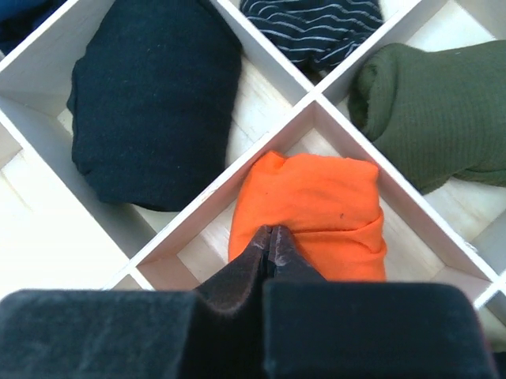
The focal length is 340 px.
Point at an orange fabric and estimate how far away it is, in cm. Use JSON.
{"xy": [309, 193], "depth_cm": 13.8}
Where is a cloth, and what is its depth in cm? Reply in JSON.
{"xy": [488, 114], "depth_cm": 13.1}
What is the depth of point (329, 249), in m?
0.138
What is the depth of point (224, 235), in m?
0.188
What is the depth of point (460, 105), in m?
0.133
